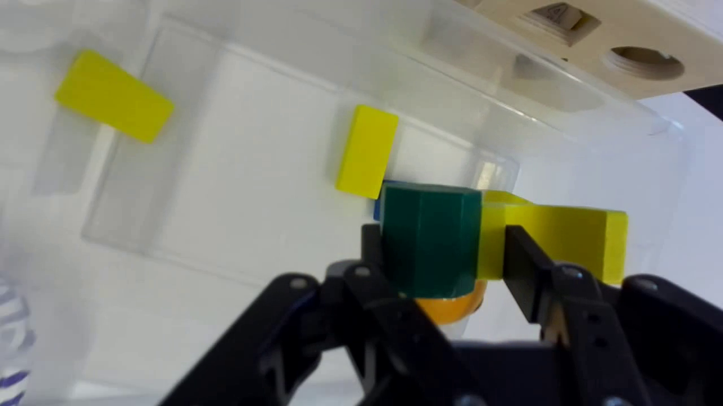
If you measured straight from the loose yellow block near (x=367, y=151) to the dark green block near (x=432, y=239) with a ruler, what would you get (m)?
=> It comes to 0.143 m.
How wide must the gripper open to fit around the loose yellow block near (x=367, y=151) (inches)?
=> Somewhere near 1.2 in.
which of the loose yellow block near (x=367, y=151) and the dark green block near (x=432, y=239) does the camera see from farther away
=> the loose yellow block
